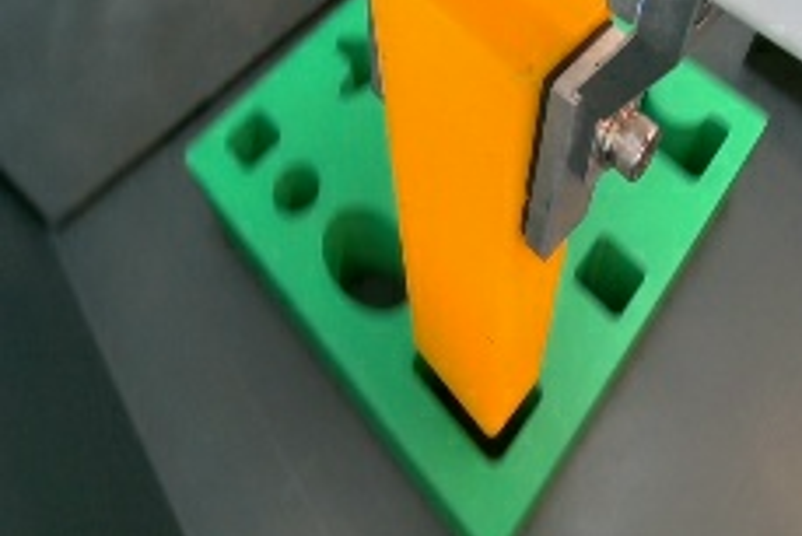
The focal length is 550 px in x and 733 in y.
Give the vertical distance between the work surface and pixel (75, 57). Its height is 4.7 centimeters.
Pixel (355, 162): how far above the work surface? It's 5.0 centimeters up.
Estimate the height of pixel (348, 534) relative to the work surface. Its height is 0.0 centimeters.
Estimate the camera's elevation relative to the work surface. The camera is at 28.1 centimeters.
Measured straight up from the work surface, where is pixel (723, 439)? Its height is 0.0 centimeters.
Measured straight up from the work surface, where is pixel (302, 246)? Its height is 5.0 centimeters.
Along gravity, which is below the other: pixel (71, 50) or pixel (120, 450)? Pixel (120, 450) is lower.
